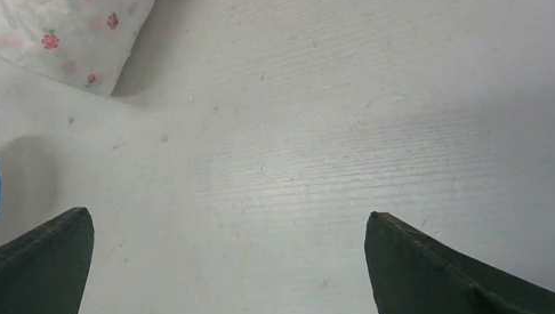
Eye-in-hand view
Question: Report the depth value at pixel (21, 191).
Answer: The depth is 391 mm.

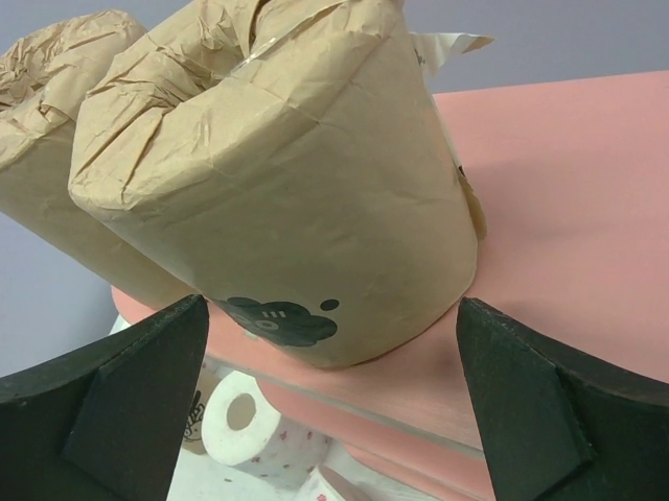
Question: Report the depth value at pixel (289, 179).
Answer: The depth is 106 mm.

